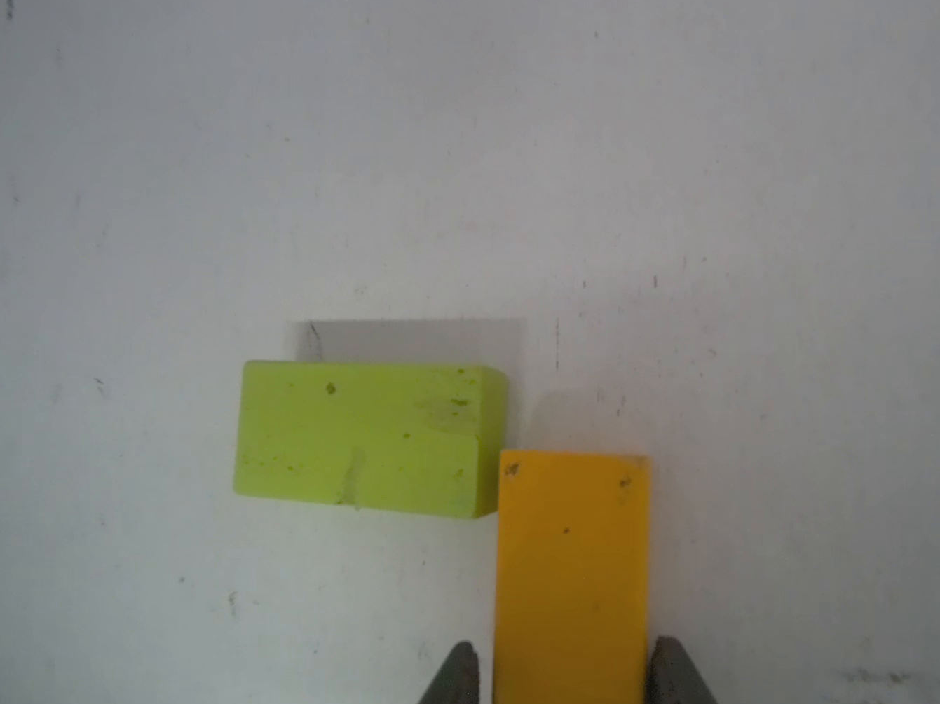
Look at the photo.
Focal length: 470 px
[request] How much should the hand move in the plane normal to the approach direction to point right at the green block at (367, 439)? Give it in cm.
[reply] left: 3.8 centimetres, up: 3.8 centimetres
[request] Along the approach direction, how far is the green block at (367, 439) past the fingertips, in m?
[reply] 0.020 metres
